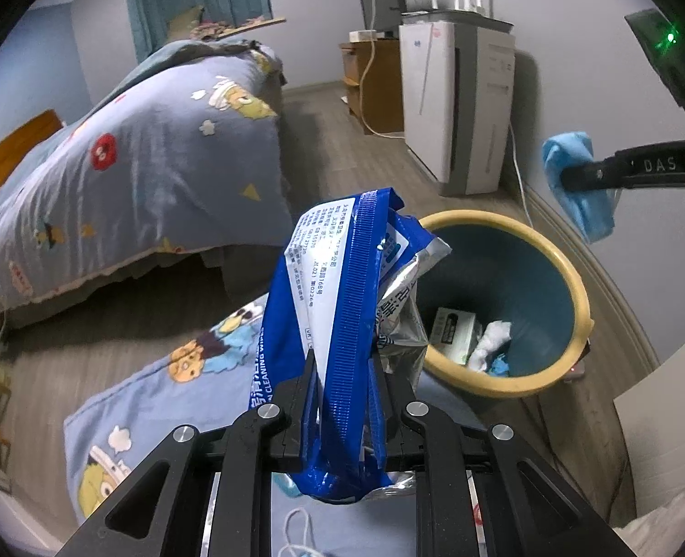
Where along the depth axis is pixel (431, 290), counting from the camera? A rough figure will do.

0.44 m.

From the camera's point of view, is pixel (453, 341) or pixel (203, 401) farther away?

Pixel (453, 341).

Estimate how far from the lens pixel (554, 200) is. A rough figure will do.

0.63 m.

What depth would a depth sensor at the camera report for pixel (230, 201)? A rough figure will do.

0.44 m.

